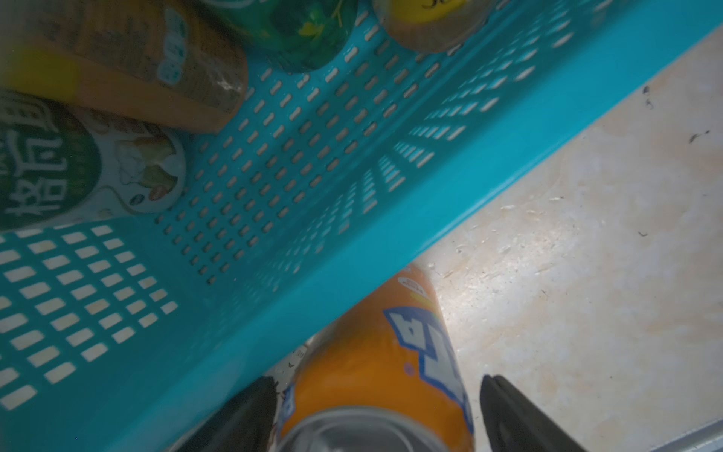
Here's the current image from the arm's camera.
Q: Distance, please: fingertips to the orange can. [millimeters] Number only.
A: 30
